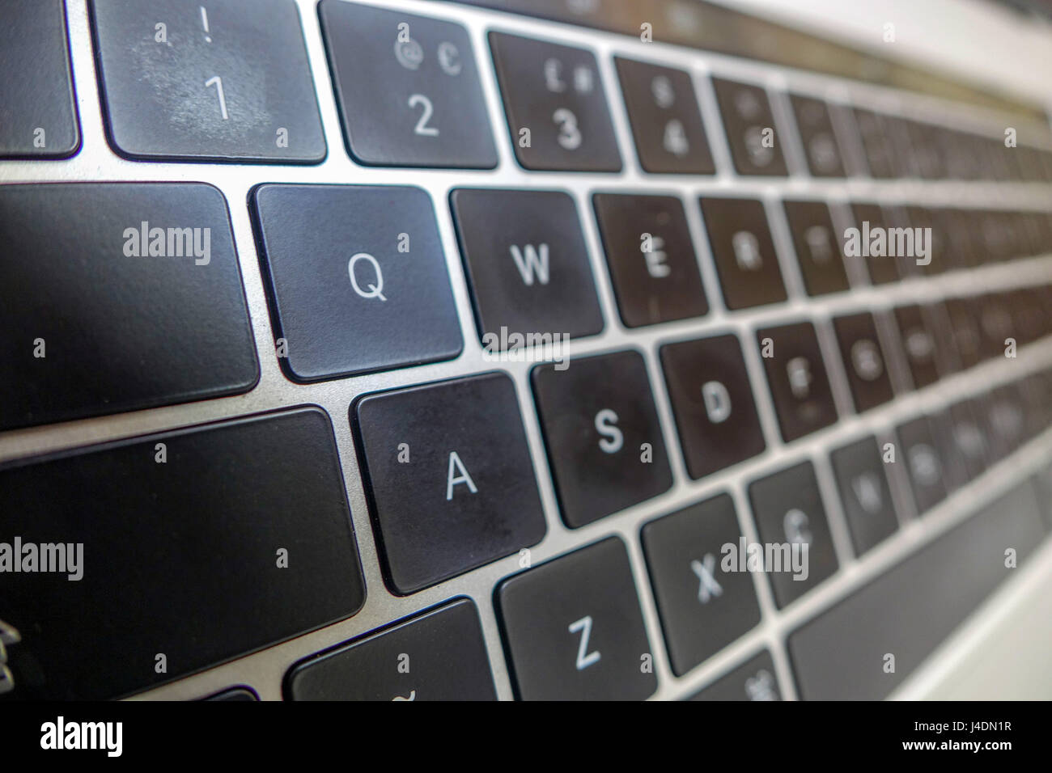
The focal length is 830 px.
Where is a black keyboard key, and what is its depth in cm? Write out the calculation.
Pixel: (910, 605)
Endpoints: (800, 691), (1037, 508)
Size in pixels = sqrt((1037 - 800)^2 + (691 - 508)^2) = 299 px
Physical size: about 4.8 cm
Depth = focal length * physical size / size in pixels = 830 * 4.8 / 299 = 13.3 cm
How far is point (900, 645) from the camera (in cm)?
13.0
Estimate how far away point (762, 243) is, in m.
0.128
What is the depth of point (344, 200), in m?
0.087
